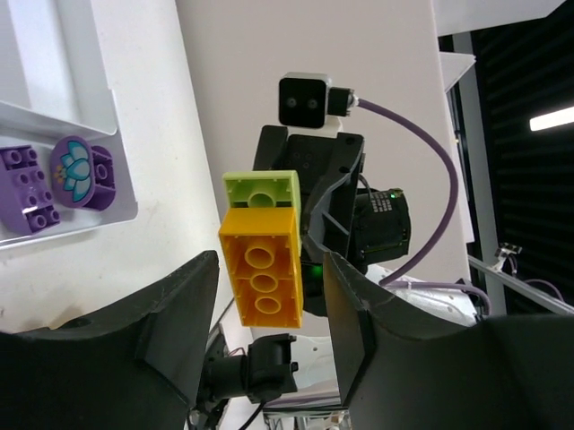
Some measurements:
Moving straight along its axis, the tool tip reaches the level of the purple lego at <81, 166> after 139 millimetres.
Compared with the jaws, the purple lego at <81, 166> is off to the left.
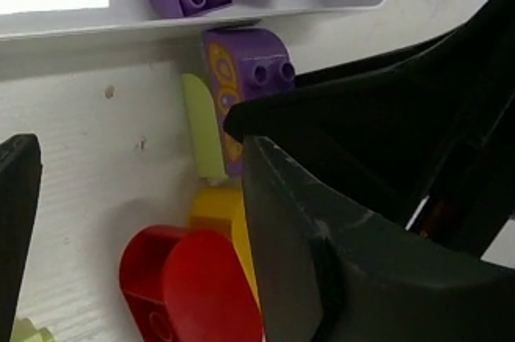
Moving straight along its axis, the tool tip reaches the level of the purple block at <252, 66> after 81 millimetres.
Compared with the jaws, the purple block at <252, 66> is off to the right.
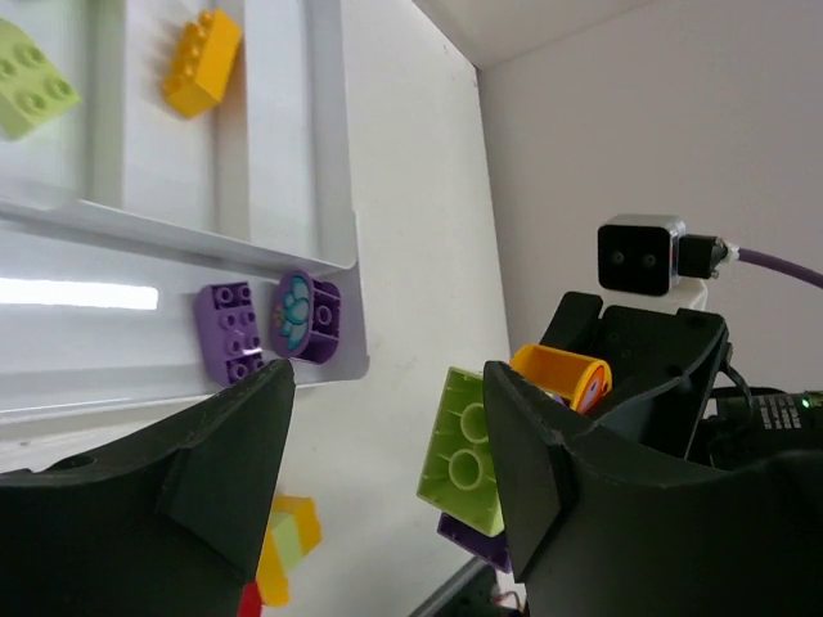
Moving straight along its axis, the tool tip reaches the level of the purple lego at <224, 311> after 113 millimetres.
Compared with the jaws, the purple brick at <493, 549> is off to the right.
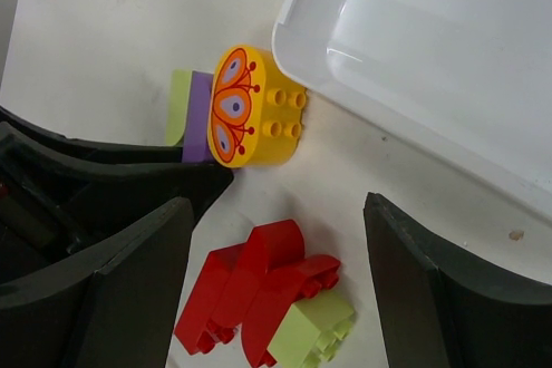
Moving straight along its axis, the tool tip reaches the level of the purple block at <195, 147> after 78 millimetres.
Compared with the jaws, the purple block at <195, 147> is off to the left.
